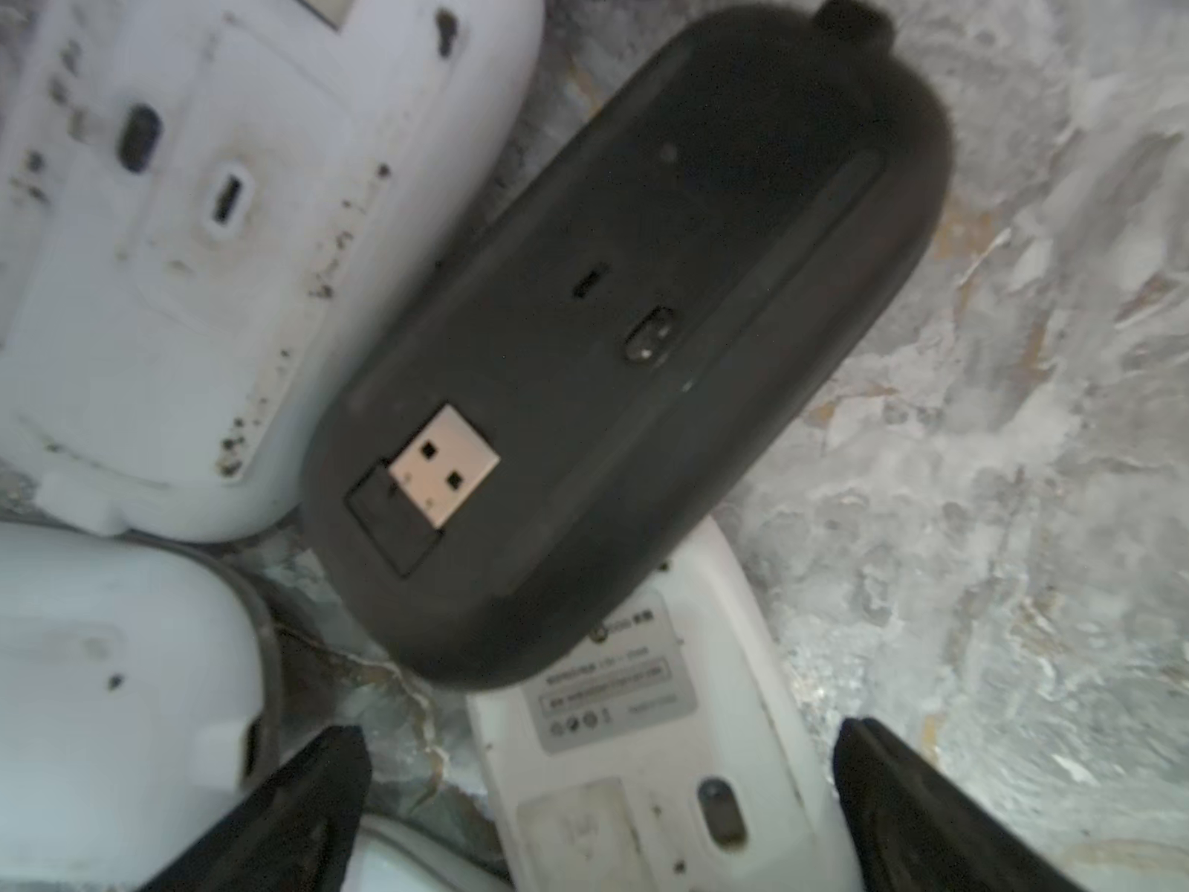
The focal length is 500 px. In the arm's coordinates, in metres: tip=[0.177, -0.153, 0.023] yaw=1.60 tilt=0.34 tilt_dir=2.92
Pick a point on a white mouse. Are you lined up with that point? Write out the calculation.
White mouse: pixel (657, 773)
Going straight down, the gripper lands at: (601, 737)
Gap right in the image ~ 0.008 m
Gap up in the image ~ 0.004 m
Image right, in the arm's axes = (cos(yaw), sin(yaw)) = (cos(1.60), sin(1.60)) = (-0.029, 1.000)
Image up, in the arm's axes = (-sin(yaw), cos(yaw)) = (-1.000, -0.029)
Move = gap right * image right + gap up * image up = 0.008 * (-0.029, 1.000) + 0.004 * (-1.000, -0.029) = (-0.004, 0.008) m
Target = tip + move = (0.177, -0.153) + (-0.004, 0.008) = (0.173, -0.145) m
Distance to move = sqrt((-0.004)**2 + 0.008**2) = 0.009 m
Lined up (within 0.02 m)? 0.009 < 0.02, so yes
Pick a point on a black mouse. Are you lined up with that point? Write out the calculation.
Black mouse: pixel (632, 348)
Going straight down, the gripper lands at: (601, 737)
Gap right in the image ~ 0.004 m
Gap up in the image ~ 0.067 m
Image right, in the arm's axes = (cos(yaw), sin(yaw)) = (cos(1.60), sin(1.60)) = (-0.029, 1.000)
Image up, in the arm's axes = (-sin(yaw), cos(yaw)) = (-1.000, -0.029)
Move = gap right * image right + gap up * image up = 0.004 * (-0.029, 1.000) + 0.067 * (-1.000, -0.029) = (-0.067, 0.002) m
Target = tip + move = (0.177, -0.153) + (-0.067, 0.002) = (0.110, -0.151) m
Distance to move = sqrt((-0.067)**2 + 0.002**2) = 0.067 m
Lined up (within 0.02 m)? 0.067 >= 0.02, so no
